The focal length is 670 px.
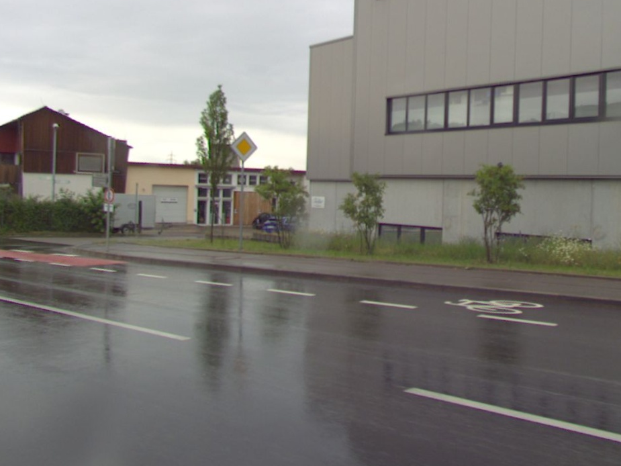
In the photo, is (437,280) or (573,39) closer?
(437,280)

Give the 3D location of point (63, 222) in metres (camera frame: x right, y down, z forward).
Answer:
(-14.25, -0.65, 40.77)

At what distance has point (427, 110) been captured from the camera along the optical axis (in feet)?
77.4

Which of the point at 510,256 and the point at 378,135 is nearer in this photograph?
the point at 510,256

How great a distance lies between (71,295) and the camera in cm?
5145

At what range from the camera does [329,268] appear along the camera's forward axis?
1349 centimetres

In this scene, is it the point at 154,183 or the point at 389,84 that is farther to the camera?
the point at 154,183

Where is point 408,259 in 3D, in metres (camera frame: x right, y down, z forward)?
(2.38, 0.62, 16.01)

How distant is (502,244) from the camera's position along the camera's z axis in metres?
18.4

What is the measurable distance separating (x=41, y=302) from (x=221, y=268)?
3961 cm

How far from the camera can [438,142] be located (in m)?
22.9

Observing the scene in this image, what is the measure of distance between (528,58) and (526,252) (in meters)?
7.50

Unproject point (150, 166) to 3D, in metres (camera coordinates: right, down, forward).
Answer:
(-12.45, -5.17, 54.03)

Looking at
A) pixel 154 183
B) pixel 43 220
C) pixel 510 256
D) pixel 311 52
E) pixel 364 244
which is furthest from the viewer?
pixel 154 183

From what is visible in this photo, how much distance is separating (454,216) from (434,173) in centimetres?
164

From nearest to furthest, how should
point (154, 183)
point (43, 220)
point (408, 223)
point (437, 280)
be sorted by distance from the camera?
point (437, 280) → point (408, 223) → point (43, 220) → point (154, 183)

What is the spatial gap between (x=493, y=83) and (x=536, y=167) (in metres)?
3.16

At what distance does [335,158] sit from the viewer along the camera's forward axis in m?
36.1

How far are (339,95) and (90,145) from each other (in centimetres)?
2417

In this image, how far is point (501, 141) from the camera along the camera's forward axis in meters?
20.8

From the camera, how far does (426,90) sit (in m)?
23.3

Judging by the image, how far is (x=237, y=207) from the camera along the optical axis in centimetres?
5831

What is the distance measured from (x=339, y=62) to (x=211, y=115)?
9.34 metres
